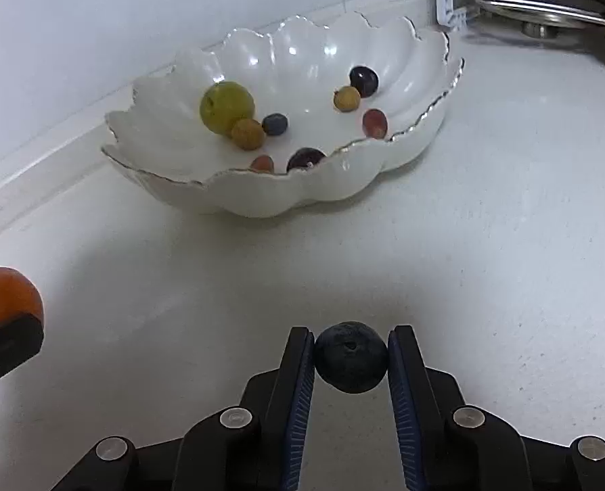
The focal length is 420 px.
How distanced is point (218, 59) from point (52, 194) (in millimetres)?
224

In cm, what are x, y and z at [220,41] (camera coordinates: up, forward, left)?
(21.8, 40.9, 9.4)

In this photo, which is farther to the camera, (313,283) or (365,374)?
(313,283)

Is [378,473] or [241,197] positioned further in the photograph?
[241,197]

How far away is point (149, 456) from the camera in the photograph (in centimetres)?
7.2

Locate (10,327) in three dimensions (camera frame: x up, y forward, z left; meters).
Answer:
(-0.034, 0.137, 0.119)

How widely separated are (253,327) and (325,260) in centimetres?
5.9

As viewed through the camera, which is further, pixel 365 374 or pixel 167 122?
pixel 167 122

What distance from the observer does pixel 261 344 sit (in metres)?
0.218

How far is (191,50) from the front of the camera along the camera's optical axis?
380 mm

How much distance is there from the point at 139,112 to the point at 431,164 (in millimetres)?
250

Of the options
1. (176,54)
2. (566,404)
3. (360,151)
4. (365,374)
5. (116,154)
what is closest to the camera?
(365,374)

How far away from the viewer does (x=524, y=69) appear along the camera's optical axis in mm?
378

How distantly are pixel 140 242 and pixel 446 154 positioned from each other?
9.48 inches

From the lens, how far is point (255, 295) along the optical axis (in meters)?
0.242

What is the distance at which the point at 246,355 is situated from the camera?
215 mm

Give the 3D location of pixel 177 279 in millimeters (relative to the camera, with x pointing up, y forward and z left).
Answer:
(-22, 264, 82)

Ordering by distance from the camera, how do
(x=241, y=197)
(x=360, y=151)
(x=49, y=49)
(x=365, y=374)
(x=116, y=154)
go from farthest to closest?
(x=49, y=49), (x=116, y=154), (x=241, y=197), (x=360, y=151), (x=365, y=374)

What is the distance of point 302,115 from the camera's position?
14.26 inches

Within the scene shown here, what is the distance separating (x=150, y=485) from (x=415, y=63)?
0.347m

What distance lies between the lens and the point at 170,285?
10.28 inches

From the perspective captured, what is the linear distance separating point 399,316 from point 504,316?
0.055 m

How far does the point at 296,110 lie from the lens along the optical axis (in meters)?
0.372
